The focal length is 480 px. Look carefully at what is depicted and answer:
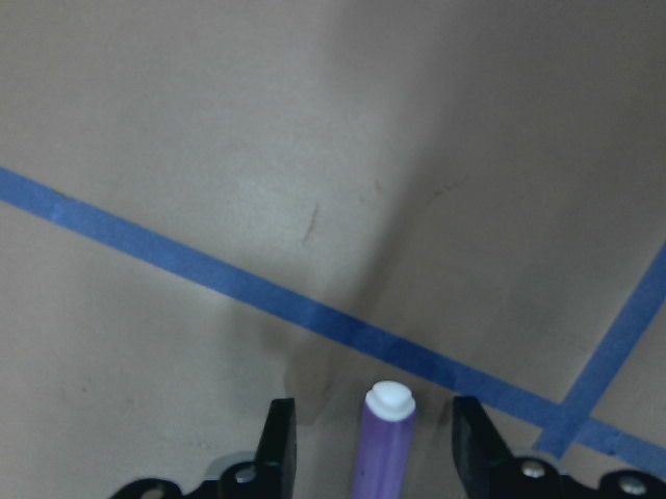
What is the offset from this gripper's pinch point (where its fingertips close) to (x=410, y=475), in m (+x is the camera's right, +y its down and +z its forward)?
(0.013, 0.019, 0.004)

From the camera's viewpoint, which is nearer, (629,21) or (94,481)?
(629,21)

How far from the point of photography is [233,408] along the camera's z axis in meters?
0.160

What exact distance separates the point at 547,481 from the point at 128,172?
5.28 inches

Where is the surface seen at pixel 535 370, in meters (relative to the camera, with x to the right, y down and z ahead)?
(0.063, 0.037, 0.151)

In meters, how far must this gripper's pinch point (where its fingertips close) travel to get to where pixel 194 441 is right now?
0.061

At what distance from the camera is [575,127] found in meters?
0.131

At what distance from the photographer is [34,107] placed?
0.136 metres

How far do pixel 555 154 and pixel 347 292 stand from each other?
0.232 ft

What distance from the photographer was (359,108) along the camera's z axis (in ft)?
0.434

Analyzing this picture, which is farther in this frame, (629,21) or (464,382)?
(464,382)

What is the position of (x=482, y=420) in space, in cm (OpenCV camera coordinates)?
(4.2, 4.8, 13.7)

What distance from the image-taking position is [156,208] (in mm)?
143

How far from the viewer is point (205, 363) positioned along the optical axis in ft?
0.511

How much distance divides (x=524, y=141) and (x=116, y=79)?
11.4cm

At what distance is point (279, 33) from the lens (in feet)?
0.420

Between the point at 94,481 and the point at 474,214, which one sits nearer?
the point at 474,214

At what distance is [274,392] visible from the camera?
6.21 inches

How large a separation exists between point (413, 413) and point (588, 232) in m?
0.074

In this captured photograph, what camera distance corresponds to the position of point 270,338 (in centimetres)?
15.2

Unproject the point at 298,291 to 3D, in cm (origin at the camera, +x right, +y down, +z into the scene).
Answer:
(-1.2, 1.2, 14.8)

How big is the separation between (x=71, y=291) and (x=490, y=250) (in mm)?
129

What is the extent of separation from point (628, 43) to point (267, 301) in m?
0.122

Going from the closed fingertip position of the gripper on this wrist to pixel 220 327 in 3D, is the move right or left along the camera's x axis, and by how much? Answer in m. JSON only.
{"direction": "left", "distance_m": 0.049}

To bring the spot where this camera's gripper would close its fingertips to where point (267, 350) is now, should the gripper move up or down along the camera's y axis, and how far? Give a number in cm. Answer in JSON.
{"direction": "up", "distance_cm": 2.6}
